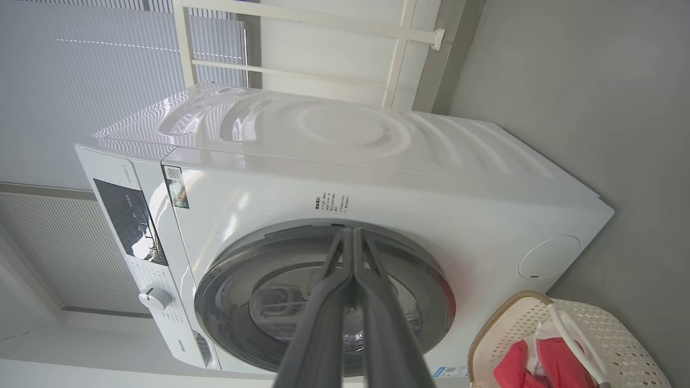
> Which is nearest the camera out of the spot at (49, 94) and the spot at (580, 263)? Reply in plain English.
Of the two, the spot at (49, 94) and the spot at (580, 263), the one nearest the camera is the spot at (580, 263).
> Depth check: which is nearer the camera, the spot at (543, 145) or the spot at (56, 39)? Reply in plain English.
Looking at the spot at (543, 145) and the spot at (56, 39), what sits nearer the lens is the spot at (543, 145).
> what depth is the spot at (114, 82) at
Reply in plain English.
The camera is separated from the spot at (114, 82) by 120.6 cm.
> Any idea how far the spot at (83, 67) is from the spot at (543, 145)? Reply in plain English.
The 3D distance between the spot at (83, 67) and the spot at (543, 145) comes to 183.1 cm.
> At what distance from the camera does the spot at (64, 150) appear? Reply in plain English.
Looking through the camera, the spot at (64, 150) is about 133.6 cm away.
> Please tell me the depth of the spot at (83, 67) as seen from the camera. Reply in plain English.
The scene depth at the spot at (83, 67) is 115.9 cm.
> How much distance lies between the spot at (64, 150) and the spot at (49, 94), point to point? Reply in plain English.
Measured in 3D, the distance from the spot at (64, 150) to the spot at (49, 94) is 28.1 cm.
